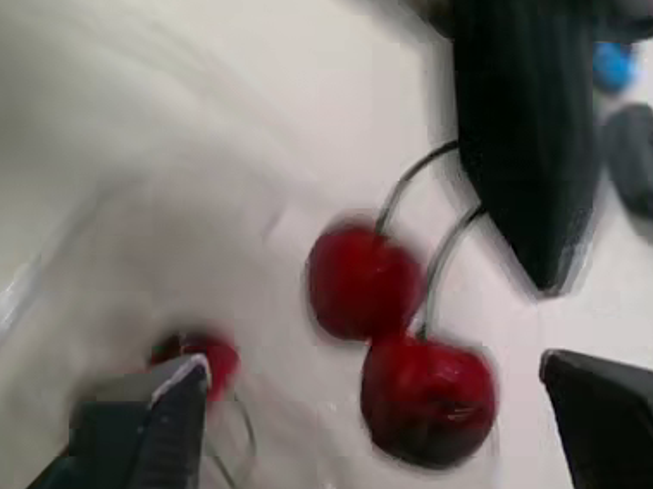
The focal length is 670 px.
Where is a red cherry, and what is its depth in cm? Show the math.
Position in the image: (364, 276)
Edge pixels: (366, 222), (366, 340)
Span in the image = 340 − 222 = 118 px
Real span ≈ 2.5 cm
Depth = focal length × real span / span in the image = 670 × 2.5 / 118 = 14.2 cm
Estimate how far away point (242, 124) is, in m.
0.33
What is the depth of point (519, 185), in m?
0.13
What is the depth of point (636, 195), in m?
0.50
